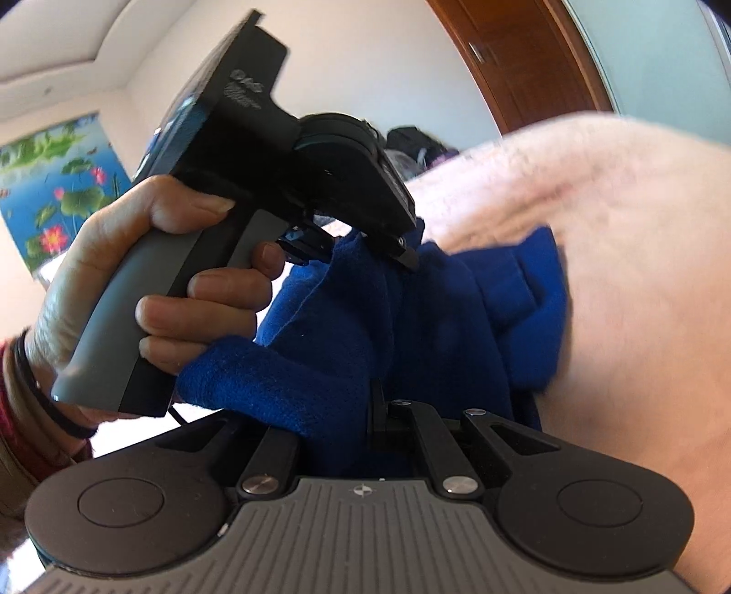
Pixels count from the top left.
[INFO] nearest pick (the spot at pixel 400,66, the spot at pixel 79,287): the spot at pixel 79,287
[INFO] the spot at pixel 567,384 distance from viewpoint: 0.14 meters
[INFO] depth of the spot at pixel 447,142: 2.15 meters
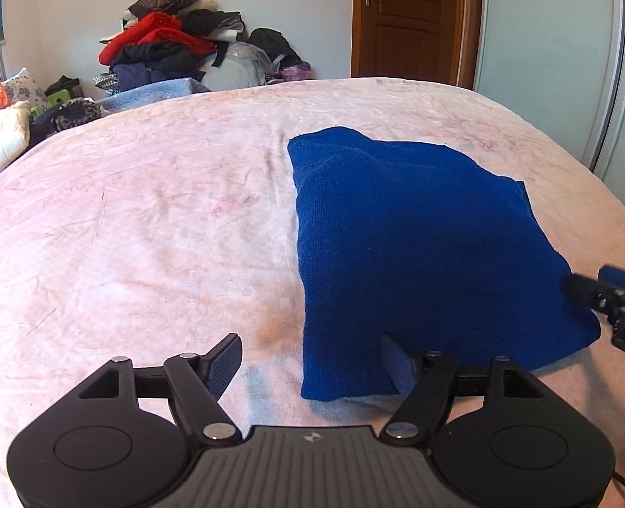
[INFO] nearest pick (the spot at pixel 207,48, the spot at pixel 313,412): the spot at pixel 313,412
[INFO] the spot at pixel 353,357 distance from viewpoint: 0.15 meters
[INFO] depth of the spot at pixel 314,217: 0.21 meters
